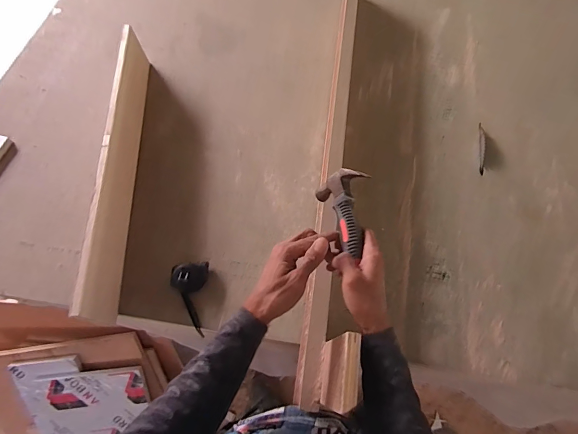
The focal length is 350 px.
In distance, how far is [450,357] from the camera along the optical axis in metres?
0.636

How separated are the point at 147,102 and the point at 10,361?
86.2cm

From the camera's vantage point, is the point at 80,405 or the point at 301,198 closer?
the point at 301,198

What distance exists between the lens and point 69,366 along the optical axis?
3.590 feet

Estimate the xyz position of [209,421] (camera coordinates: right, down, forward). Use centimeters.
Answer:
(-9.2, 24.2, 42.8)

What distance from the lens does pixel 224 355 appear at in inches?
17.36

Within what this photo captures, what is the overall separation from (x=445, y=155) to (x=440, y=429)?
96.8 cm

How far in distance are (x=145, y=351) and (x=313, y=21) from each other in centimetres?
113.3

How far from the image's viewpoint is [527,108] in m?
0.851

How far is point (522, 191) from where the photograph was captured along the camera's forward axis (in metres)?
0.753

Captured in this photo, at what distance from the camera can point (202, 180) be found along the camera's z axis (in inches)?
33.04

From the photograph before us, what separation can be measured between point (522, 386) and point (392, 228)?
0.375 m

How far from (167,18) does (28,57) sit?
15.11 inches

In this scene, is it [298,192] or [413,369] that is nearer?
[298,192]

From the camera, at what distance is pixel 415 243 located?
734 millimetres

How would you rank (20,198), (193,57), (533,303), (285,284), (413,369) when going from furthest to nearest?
(413,369) → (193,57) → (20,198) → (533,303) → (285,284)

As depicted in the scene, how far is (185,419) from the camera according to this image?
411 mm

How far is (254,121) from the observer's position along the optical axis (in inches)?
36.62

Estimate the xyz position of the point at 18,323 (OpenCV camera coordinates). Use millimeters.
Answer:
(-880, 350, 1253)

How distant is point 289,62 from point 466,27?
21.11 inches

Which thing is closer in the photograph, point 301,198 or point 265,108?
point 301,198

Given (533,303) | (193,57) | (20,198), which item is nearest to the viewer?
(533,303)

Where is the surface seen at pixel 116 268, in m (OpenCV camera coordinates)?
(-0.341, 0.103, 0.740)
